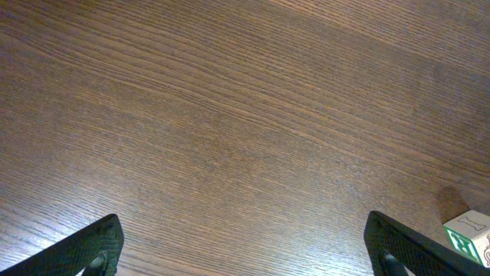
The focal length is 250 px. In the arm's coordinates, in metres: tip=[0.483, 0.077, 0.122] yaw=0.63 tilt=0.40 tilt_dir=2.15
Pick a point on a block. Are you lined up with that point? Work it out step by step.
Block: at (467, 228)
Going straight down, the gripper lands at: (241, 168)
Gap right in the picture ≈ 0.197 m
Gap up in the picture ≈ -0.049 m
Picture right, in the arm's axes = (cos(yaw), sin(yaw)) = (cos(0.63), sin(0.63)) = (0.808, 0.589)
Picture up, in the arm's axes = (-sin(yaw), cos(yaw)) = (-0.589, 0.808)
Move = gap right * picture right + gap up * picture up = 0.197 * (0.808, 0.589) + (-0.049) * (-0.589, 0.808) = (0.188, 0.076) m
Goal = tip + move = (0.483, 0.077) + (0.188, 0.076) = (0.671, 0.153) m
Length of the move = sqrt(0.188^2 + 0.076^2) = 0.203 m
Lined up (within 0.02 m)? 0.203 >= 0.02, so no
